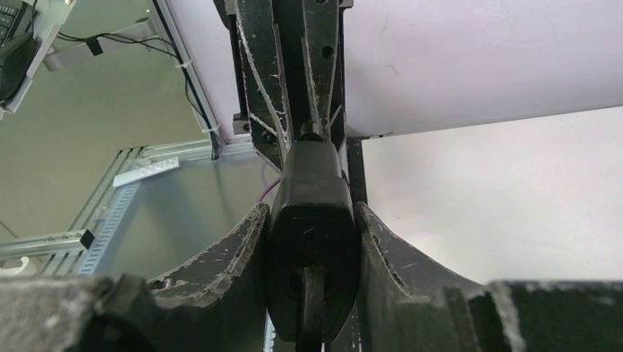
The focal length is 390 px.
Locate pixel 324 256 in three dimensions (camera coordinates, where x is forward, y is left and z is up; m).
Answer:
(0.111, -0.004, -0.023)

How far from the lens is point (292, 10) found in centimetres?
22.0

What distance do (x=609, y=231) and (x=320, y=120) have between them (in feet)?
1.818

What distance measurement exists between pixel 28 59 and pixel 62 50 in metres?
0.195

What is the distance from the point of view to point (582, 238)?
1.801 feet

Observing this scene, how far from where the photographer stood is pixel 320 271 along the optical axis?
0.110 m

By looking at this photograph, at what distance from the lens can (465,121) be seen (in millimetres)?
868

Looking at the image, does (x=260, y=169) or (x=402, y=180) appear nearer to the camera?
(x=402, y=180)

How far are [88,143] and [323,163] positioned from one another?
1.593 metres

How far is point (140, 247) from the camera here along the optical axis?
2.325 feet

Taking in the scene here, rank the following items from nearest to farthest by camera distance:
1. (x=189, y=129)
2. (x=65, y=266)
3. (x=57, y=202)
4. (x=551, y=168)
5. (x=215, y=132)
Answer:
1. (x=551, y=168)
2. (x=65, y=266)
3. (x=215, y=132)
4. (x=189, y=129)
5. (x=57, y=202)

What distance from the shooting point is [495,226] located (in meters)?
0.592

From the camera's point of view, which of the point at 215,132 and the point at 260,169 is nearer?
the point at 260,169

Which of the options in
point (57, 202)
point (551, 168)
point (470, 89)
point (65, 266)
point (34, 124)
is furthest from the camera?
point (57, 202)

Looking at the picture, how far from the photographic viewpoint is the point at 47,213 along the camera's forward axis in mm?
1551

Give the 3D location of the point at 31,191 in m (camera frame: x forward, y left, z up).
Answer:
(1.544, 1.127, -0.063)

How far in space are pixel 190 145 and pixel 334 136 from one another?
78.2 centimetres

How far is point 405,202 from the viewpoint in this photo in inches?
26.25

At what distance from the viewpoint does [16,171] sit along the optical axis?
58.47 inches

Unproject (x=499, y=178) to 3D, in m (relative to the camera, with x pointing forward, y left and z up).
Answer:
(0.665, -0.327, -0.004)

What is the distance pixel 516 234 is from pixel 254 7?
0.528 meters

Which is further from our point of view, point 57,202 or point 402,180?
point 57,202

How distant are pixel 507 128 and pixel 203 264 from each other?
0.795 metres
